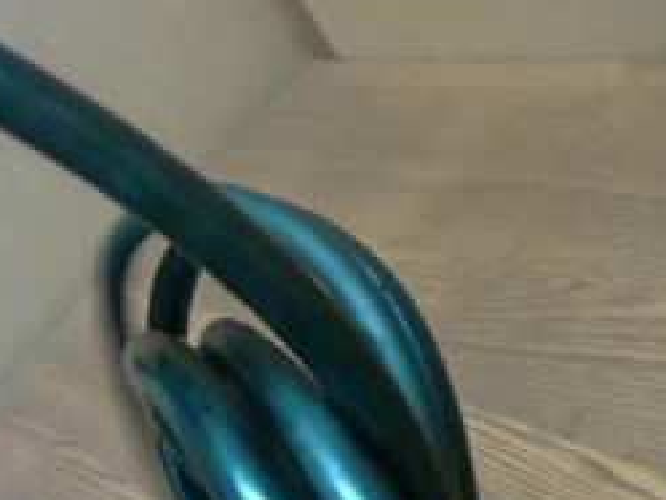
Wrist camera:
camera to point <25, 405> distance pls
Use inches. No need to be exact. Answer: 37 inches
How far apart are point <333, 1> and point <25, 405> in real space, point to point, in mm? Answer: 551 millimeters
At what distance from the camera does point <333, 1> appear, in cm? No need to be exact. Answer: 105 centimeters
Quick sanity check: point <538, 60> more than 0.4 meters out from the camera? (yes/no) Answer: yes
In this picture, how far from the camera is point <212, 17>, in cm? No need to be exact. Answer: 111 centimeters
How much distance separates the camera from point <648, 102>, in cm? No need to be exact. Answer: 72 centimeters
